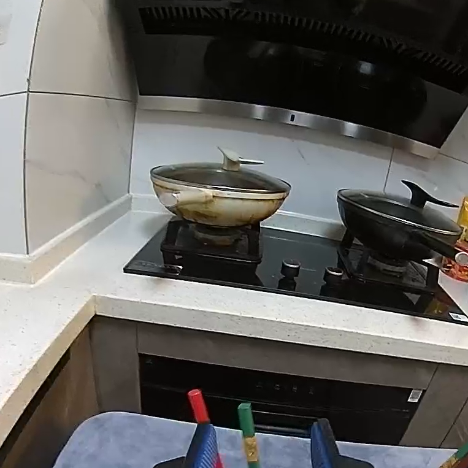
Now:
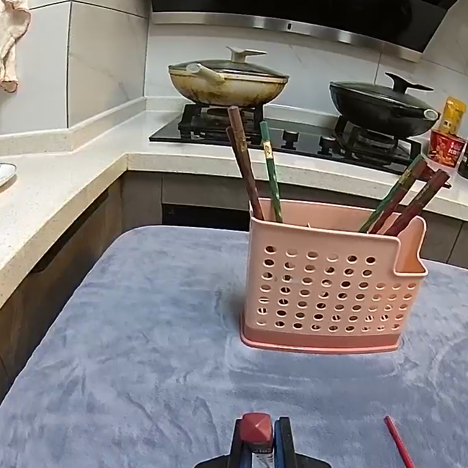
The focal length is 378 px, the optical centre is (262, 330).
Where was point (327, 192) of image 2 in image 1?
[332, 352]
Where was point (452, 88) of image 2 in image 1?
[467, 184]
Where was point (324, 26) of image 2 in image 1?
[329, 117]
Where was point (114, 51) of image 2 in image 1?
[89, 147]
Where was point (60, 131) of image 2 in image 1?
[19, 258]
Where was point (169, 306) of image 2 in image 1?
out of view
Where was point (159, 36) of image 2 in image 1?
[147, 124]
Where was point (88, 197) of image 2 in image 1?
[39, 374]
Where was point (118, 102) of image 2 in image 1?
[94, 207]
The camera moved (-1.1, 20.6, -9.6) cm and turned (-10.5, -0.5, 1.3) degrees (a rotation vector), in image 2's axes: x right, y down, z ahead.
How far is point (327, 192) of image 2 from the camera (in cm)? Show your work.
Same point in image 1: (332, 352)
Lens distortion: too large to triangulate
Depth ≈ 76.8 cm
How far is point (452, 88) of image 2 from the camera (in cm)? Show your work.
Same point in image 1: (467, 184)
Lens distortion: too large to triangulate
Depth ≈ 104.0 cm
